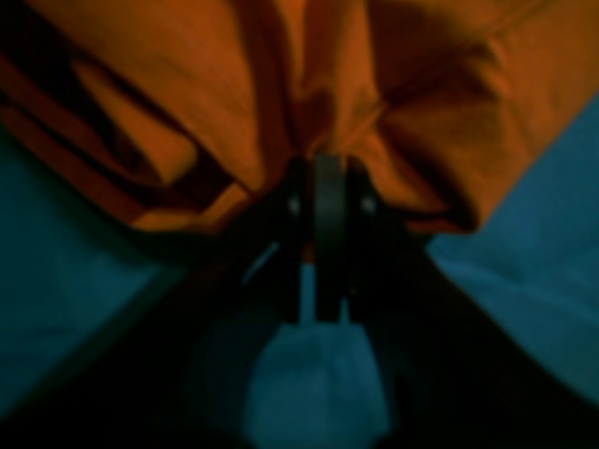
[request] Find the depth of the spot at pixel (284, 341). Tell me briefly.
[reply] About 0.130 m from the camera.
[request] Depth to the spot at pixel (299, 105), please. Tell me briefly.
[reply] Roughly 0.114 m.
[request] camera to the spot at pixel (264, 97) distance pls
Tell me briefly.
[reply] Maybe 0.115 m.
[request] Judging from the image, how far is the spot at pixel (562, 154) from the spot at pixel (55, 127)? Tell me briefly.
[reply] approx 0.166 m
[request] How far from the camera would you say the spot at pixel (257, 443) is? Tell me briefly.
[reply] The camera is 0.132 m from the spot at pixel (257, 443).
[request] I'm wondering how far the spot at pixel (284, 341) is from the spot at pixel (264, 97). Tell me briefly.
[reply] roughly 0.079 m
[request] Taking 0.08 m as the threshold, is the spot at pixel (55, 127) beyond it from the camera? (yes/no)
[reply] yes
